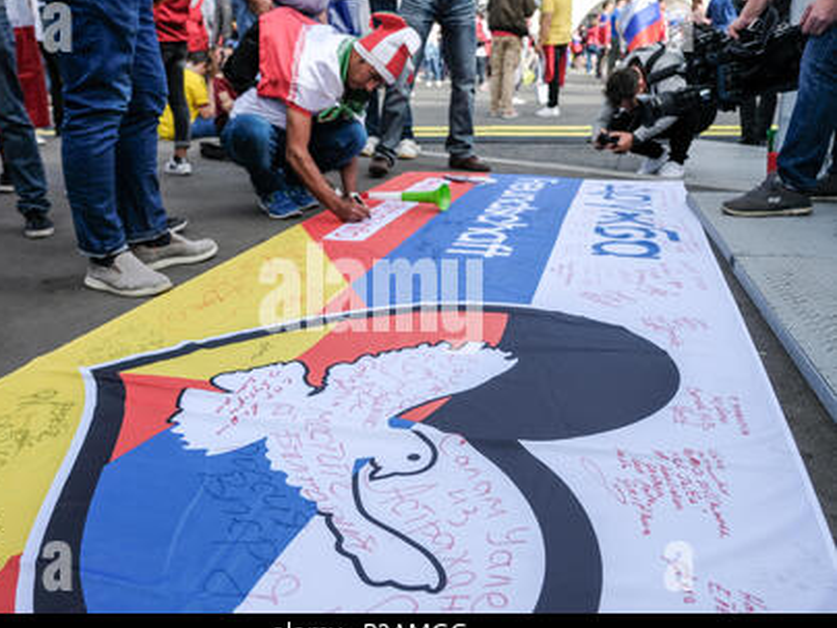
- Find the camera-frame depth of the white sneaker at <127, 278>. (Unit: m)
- approx. 2.73 m
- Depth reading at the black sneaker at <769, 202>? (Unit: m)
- approx. 3.28 m
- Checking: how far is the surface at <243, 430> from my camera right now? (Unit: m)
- approx. 2.04 m
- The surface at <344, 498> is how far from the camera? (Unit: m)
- approx. 1.86 m
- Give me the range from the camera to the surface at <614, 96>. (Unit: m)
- approx. 4.30 m
